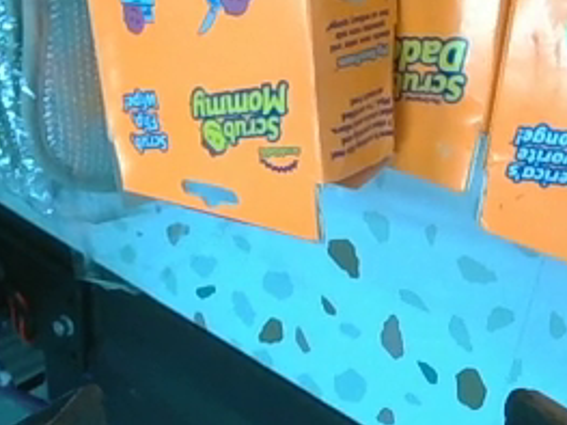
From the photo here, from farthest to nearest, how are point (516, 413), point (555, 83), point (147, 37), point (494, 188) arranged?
1. point (147, 37)
2. point (494, 188)
3. point (555, 83)
4. point (516, 413)

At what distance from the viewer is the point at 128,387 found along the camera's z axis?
0.513m

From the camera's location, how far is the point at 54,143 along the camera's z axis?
0.326m

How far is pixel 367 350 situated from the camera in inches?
14.76

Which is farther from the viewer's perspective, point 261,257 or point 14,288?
point 14,288

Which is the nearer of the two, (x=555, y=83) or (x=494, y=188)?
(x=555, y=83)

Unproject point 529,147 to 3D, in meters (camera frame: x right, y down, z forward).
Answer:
(0.072, -0.019, 0.249)

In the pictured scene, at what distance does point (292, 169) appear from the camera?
0.258 metres

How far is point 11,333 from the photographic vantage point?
590mm

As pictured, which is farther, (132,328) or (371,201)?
(132,328)

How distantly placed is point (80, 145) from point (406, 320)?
0.488 ft

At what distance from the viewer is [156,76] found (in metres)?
0.288

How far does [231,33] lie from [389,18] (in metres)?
0.047

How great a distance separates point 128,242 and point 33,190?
0.134m

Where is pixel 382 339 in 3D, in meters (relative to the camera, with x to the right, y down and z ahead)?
(0.043, 0.056, 0.367)

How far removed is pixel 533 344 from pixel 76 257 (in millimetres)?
296

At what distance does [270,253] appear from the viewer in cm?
39.9

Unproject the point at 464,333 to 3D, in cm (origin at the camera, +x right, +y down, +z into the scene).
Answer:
(7.3, 4.9, 33.6)

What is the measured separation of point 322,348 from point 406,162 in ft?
0.465

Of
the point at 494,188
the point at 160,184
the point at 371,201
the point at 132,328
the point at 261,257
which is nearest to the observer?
the point at 494,188

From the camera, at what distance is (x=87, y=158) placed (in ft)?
1.064

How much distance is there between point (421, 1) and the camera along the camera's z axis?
259 millimetres

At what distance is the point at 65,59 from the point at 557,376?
0.704ft
